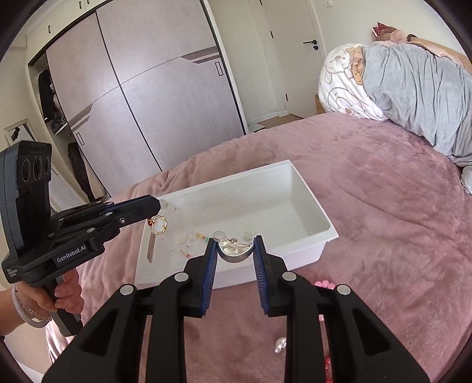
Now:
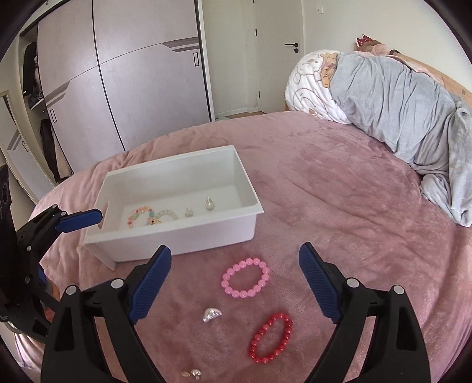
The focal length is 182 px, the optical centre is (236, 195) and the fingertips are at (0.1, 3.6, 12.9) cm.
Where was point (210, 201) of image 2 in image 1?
[269, 222]
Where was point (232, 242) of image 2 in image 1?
[299, 266]
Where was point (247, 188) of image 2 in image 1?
[313, 209]
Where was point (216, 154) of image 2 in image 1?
[272, 172]
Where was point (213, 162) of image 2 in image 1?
[269, 180]
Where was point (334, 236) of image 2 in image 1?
[395, 247]
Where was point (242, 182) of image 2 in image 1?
[305, 201]
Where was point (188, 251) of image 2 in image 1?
[254, 279]
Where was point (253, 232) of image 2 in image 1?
[320, 253]
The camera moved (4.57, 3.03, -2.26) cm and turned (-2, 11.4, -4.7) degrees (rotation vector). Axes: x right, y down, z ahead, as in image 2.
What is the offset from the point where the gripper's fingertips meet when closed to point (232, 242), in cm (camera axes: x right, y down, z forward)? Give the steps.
In image 1: (299, 266)
Lens distortion: too large to triangulate
Estimated depth ≈ 31.3 cm
Right of the camera ≈ -0.6 cm
Down from the camera ≈ 8.3 cm
Offset = (right, down, depth) - fingertips = (-0.6, 8.3, 31.3) - (0.1, 3.6, 12.9) = (-0.7, 4.7, 18.4) cm
Is that point where the fingertips would close? no
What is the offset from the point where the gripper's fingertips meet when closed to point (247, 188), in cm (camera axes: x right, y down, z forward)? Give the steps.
In image 1: (313, 209)
Lens distortion: too large to triangulate
Estimated depth ≈ 30.7 cm
Right of the camera = (x - centre x) × depth / focal length = (247 - 236) × 30.7 / 182 = 1.9 cm
Down from the camera = (y - centre y) × depth / focal length = (188 - 195) × 30.7 / 182 = -1.2 cm
Offset = (right, down, depth) - fingertips = (1.9, -1.2, 30.7) - (0.1, 3.6, 12.9) = (1.8, -4.8, 17.8) cm
Is that point where the fingertips would close? no
